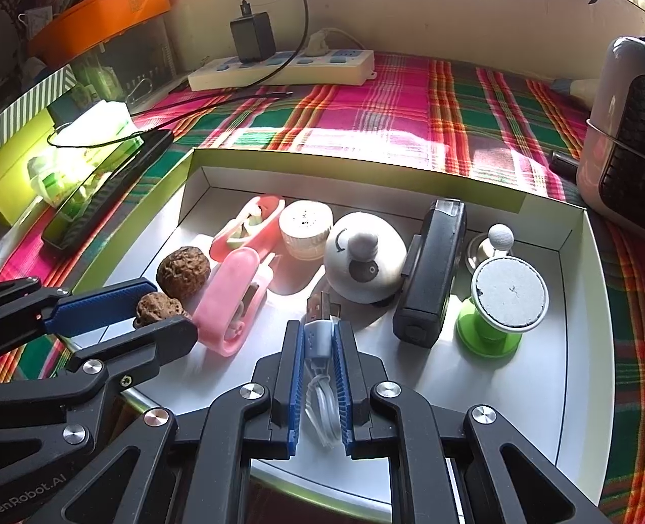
**How far is the pink clip located at [236, 302] from where the picture was taken?
A. 19 centimetres
B. 12 centimetres**
B. 12 centimetres

**What's the camera's distance to the brown walnut located at [157, 310]?
A. 5 centimetres
B. 12 centimetres**
B. 12 centimetres

**What distance is the green stand located at [509, 294] from the camera at?
A. 5 centimetres
B. 10 centimetres
C. 19 centimetres**
B. 10 centimetres

**Could you work out the distance between the surface at [331, 292] and the pink clip located at [236, 302]?
A. 5 centimetres
B. 2 centimetres**
A. 5 centimetres

**What's the camera's distance to the surface at [331, 292]?
A. 9 centimetres
B. 15 centimetres**
B. 15 centimetres

**Is the white dome located at [362, 256] more than 6 centimetres from where the picture was taken?
A. Yes
B. No**
A. Yes

